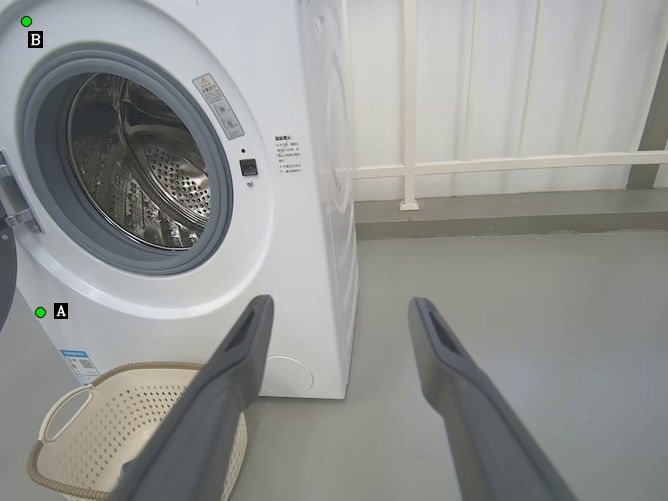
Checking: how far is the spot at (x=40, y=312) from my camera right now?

60.5 cm or so.

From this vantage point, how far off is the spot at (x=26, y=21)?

38.7 cm from the camera.

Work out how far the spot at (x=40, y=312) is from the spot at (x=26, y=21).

It comes to 47.7 cm.

